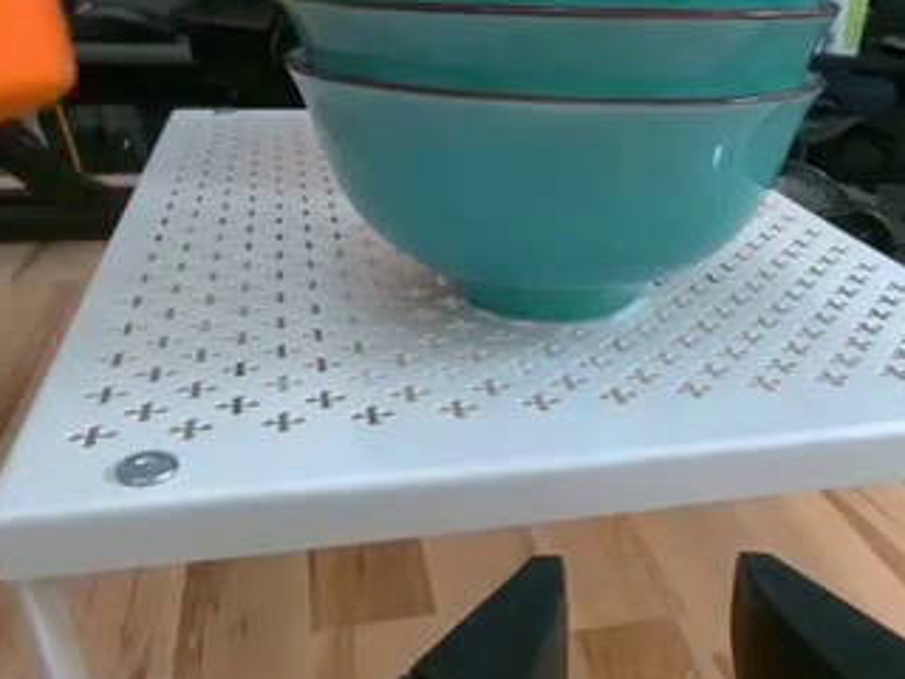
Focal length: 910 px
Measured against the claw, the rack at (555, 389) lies left.
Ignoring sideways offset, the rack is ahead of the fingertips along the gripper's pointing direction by 82mm.
